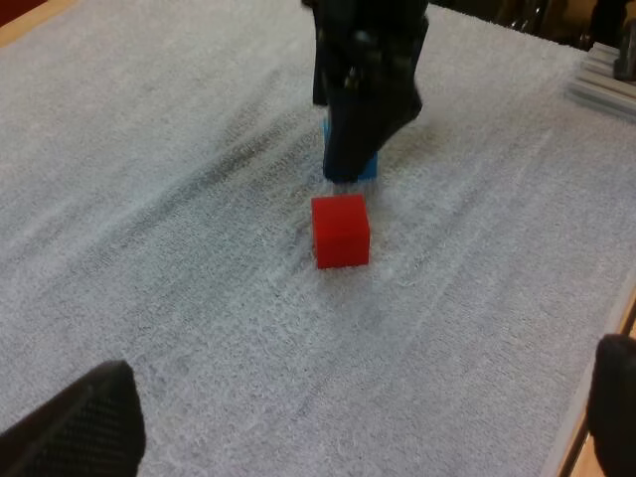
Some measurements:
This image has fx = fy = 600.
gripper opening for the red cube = 3.8 centimeters.
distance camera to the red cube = 40.6 centimeters.
